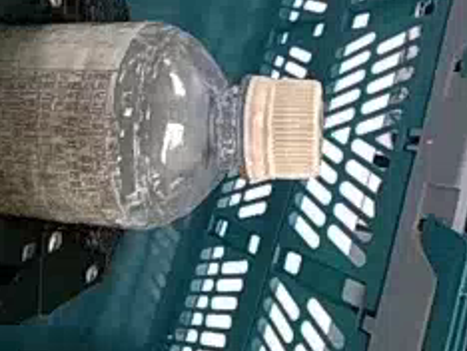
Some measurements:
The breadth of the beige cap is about 24 millimeters.
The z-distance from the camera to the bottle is 134 millimeters.
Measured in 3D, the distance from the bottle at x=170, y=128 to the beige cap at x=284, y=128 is 35 millimeters.
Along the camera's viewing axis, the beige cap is 137 millimeters out.
